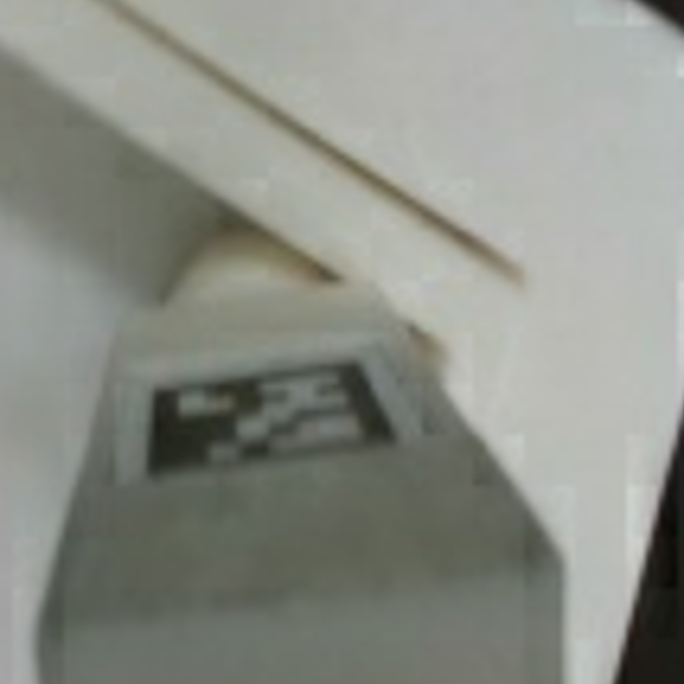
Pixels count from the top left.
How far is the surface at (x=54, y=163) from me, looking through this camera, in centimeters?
around 14 centimeters
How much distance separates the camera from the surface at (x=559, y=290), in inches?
around 5 inches
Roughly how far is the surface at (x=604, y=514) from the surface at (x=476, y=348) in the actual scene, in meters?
around 0.02 meters
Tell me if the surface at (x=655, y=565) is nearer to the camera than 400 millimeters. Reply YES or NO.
YES
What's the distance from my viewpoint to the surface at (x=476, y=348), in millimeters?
around 122 millimeters
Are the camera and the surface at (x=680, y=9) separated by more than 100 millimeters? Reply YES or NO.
YES
